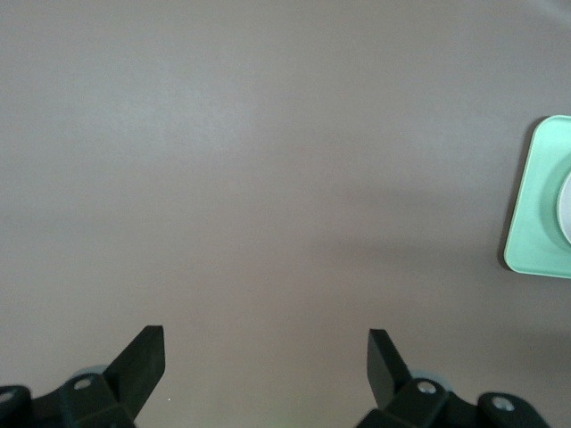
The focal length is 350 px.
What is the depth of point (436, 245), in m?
0.596
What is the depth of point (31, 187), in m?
0.586
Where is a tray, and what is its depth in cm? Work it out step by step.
Position in the image: (534, 204)
Opposite edges: (537, 125), (537, 275)
Size in pixels = 275 - 125 = 150 px
Actual size ≈ 25.5 cm
Distance from the camera = focal length · actual size / size in pixels = 350 · 25.5 / 150 = 59.5 cm
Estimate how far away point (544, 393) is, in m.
0.644
